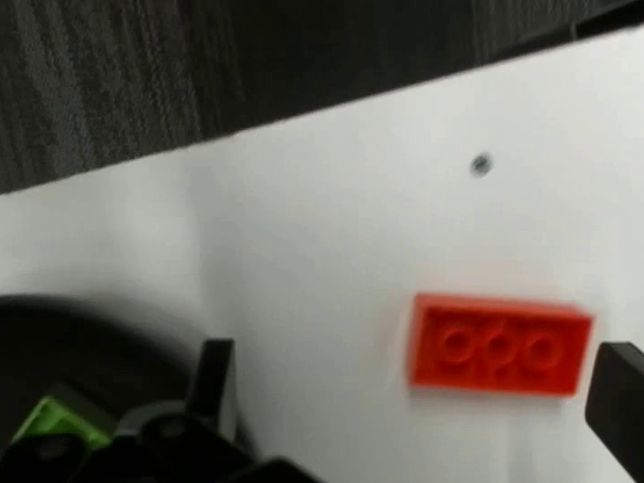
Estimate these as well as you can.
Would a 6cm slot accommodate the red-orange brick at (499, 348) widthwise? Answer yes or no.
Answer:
Yes
